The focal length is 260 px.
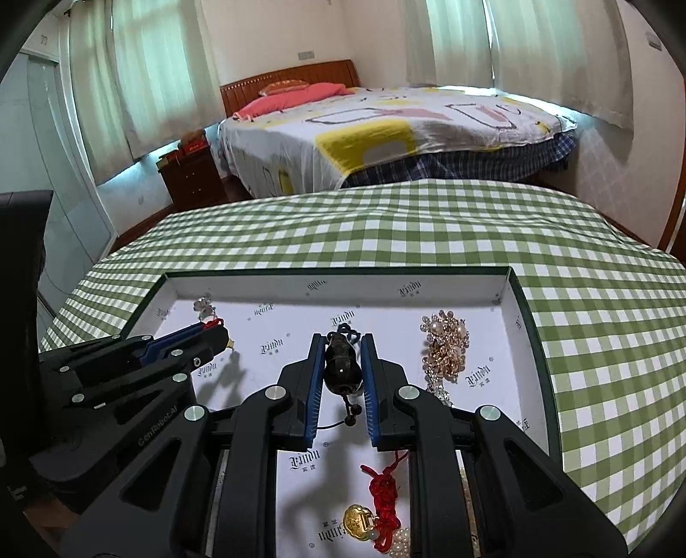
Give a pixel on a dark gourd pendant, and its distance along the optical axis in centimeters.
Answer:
(341, 369), 10.6 centimeters

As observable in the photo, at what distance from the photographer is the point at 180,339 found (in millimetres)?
138

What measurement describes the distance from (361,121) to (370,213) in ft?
1.174

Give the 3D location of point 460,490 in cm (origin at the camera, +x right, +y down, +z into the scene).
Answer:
(2.6, 4.7, 3.9)

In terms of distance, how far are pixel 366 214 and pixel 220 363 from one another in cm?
21.9

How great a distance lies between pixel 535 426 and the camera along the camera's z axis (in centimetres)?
10.0

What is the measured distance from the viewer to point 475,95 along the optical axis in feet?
3.480

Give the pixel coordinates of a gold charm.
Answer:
[356, 523]

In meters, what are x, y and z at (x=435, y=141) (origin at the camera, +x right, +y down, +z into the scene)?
(0.215, -0.316, 0.531)

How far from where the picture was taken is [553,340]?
0.494ft

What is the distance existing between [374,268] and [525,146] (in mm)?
937

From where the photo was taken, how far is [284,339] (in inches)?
7.81

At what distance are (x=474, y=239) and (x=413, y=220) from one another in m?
0.071

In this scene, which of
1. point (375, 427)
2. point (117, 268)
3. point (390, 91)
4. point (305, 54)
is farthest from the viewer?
point (305, 54)

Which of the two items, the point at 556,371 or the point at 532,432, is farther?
the point at 556,371

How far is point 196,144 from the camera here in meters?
1.668

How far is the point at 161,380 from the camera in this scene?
90 millimetres

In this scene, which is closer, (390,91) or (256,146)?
(256,146)

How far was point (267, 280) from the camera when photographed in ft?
0.715
